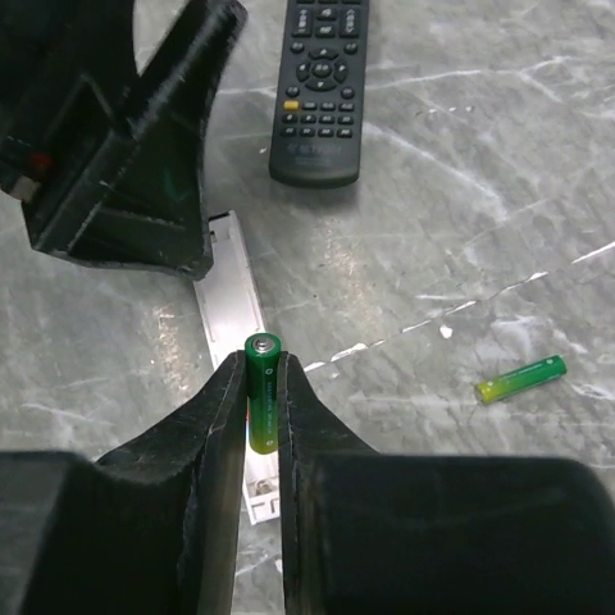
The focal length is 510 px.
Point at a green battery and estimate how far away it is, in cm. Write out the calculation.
Position in the image: (534, 374)
Edge pixels: (478, 395), (563, 363)
Size in the image = √((563 − 478)² + (395 − 363)²) = 91 px
Physical size ≈ 4.4 cm
Distance = focal length × physical size / size in the image = 510 × 4.4 / 91 = 24.7 cm
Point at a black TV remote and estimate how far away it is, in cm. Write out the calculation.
Position in the image: (318, 114)
Edge pixels: (279, 90), (363, 95)
Size in the image = √((363 − 279)² + (95 − 90)²) = 84 px
Physical size ≈ 4.5 cm
Distance = focal length × physical size / size in the image = 510 × 4.5 / 84 = 27.3 cm
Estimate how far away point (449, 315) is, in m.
0.261
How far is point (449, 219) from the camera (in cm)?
27.1
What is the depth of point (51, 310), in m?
0.282
